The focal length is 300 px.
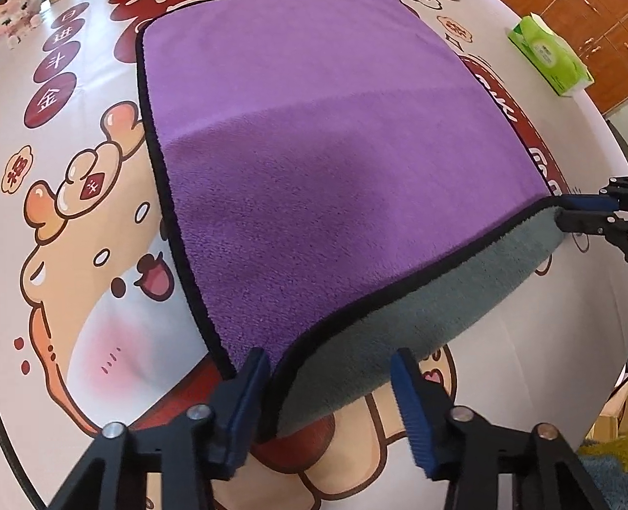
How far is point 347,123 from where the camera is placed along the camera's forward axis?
17.4cm

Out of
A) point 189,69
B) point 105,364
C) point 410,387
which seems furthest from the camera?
point 189,69

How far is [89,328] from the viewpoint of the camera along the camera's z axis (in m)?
0.118

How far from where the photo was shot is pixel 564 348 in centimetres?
17.2

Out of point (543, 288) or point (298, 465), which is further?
point (543, 288)

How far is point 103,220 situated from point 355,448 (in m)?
0.179

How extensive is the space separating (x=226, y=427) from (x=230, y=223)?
98mm

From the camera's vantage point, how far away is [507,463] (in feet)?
0.176

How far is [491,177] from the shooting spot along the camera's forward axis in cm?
19.0

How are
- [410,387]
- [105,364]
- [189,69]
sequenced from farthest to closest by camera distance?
[189,69] → [105,364] → [410,387]

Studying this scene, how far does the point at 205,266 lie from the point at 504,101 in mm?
317

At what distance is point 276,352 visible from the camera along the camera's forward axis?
0.130m

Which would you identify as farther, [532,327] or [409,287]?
[532,327]

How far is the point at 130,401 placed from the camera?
0.371 ft

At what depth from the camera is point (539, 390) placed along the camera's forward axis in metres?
0.157

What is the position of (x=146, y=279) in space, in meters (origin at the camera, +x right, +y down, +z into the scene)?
(-0.082, 0.011, 0.131)

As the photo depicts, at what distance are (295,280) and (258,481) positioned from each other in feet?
0.337

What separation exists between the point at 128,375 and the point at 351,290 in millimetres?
119

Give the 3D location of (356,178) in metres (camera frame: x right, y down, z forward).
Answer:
(0.023, -0.043, 0.163)

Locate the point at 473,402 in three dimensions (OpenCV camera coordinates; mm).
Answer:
(95, 86, 145)

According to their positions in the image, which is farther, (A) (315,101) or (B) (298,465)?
(A) (315,101)

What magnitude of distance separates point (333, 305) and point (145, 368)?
9.7 cm

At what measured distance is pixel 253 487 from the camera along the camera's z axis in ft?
0.369
